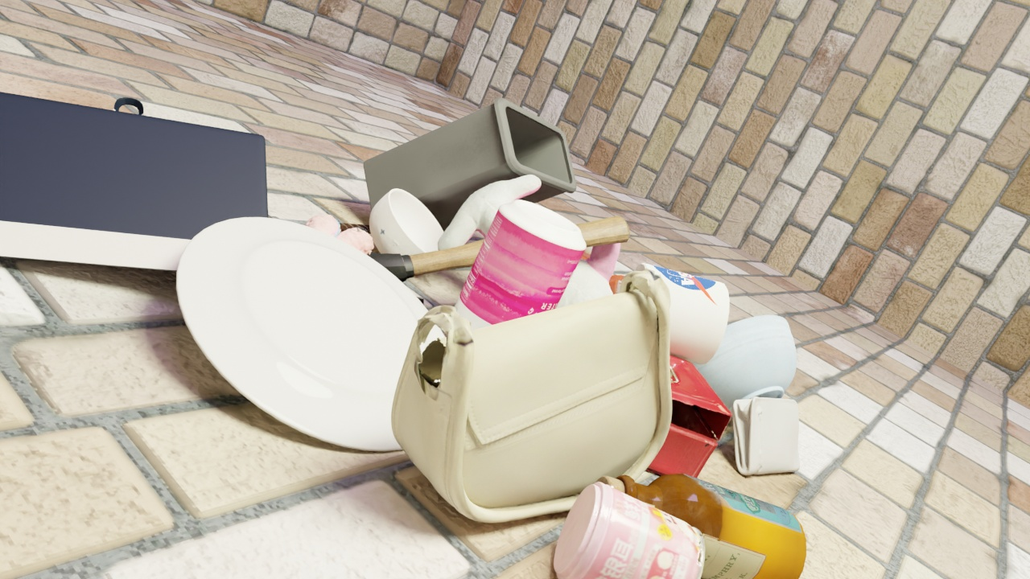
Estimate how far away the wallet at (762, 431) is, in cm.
80.3
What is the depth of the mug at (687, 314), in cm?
80.6
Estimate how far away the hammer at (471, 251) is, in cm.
78.9
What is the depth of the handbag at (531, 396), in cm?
53.5
